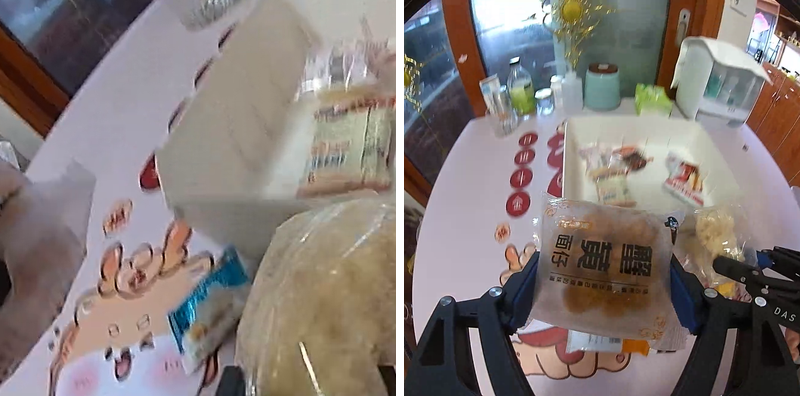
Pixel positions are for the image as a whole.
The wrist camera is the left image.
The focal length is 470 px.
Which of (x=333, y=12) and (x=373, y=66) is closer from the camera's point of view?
(x=373, y=66)

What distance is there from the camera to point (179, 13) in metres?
0.62

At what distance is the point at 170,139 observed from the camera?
309 millimetres

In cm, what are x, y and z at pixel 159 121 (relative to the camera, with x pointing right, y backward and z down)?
(-4.4, -51.4, -8.5)

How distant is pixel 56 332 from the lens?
1.347 ft

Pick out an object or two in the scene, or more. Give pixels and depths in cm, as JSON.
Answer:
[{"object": "pink cartoon tablecloth", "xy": [125, 366], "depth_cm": 33.5}, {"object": "blue packet", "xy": [208, 306], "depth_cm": 28.7}]

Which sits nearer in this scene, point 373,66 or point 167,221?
point 373,66

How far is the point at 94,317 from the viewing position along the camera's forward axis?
0.39 meters

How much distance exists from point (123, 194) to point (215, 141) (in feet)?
0.54

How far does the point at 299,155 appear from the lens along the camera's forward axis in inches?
14.08

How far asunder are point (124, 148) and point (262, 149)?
208mm

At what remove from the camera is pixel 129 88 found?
617 mm

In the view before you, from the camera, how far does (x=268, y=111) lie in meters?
0.37

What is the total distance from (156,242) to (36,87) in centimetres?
110.6

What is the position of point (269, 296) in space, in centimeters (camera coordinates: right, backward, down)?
(1.9, -12.1, 2.7)

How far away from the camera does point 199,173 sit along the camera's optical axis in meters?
0.32

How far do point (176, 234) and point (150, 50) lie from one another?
1.229 feet

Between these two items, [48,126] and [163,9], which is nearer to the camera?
[163,9]
